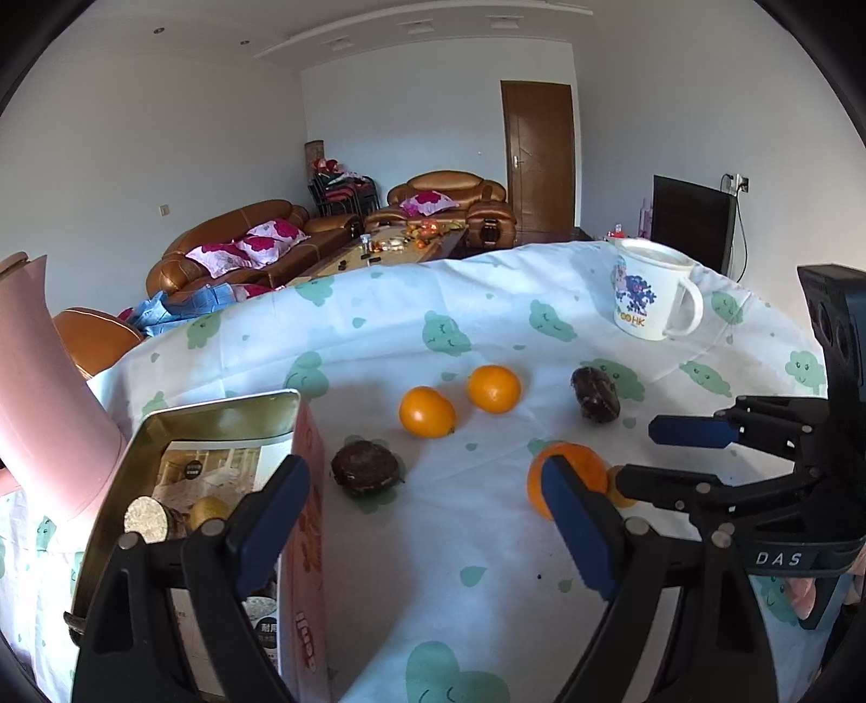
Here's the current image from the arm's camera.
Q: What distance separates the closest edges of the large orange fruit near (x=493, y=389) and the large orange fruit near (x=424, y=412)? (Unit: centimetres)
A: 2.0 cm
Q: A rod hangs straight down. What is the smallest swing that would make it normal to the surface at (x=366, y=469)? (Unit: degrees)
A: 21°
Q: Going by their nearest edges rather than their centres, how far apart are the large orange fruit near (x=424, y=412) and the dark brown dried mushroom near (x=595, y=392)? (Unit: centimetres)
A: 8.9 cm
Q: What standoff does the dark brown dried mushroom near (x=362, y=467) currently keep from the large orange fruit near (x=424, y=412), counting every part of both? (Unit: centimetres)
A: 2.7 cm
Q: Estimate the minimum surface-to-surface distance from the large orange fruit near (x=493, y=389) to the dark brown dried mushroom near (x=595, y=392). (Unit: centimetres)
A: 4.0 cm
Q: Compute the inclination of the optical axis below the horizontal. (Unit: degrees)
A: 33°
